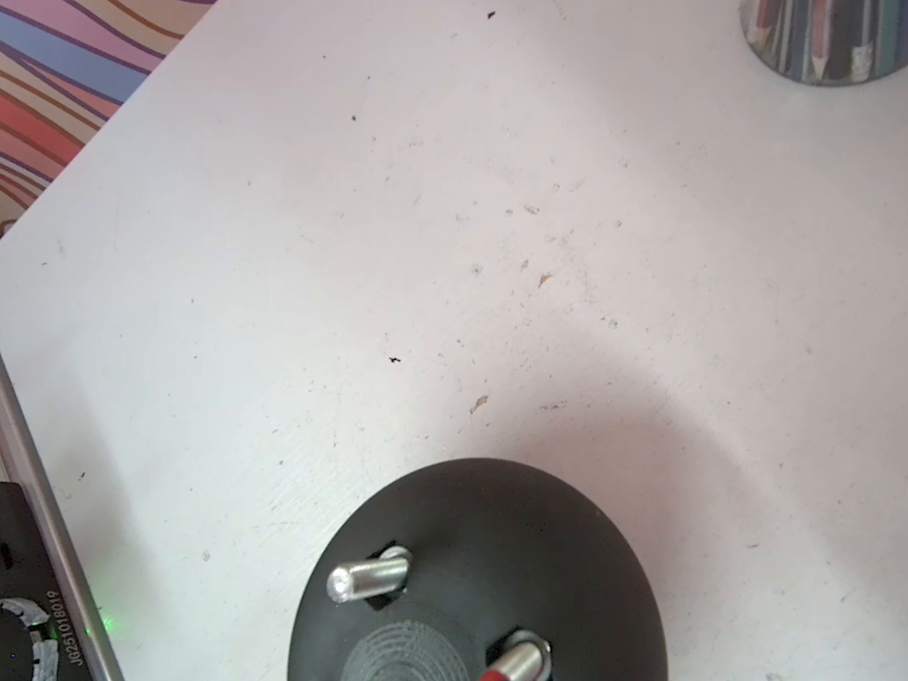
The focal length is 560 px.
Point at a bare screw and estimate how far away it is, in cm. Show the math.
Pixel: (364, 579)
Edges: (328, 591), (411, 562)
Apparent span = sqrt((411 - 328)^2 + (591 - 562)^2) = 88 px
Actual span ≈ 2.1 cm
Depth = focal length * actual span / apparent span = 560 * 2.1 / 88 = 13.4 cm
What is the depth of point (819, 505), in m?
0.219
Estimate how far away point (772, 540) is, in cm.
22.1
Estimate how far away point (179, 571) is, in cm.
29.7
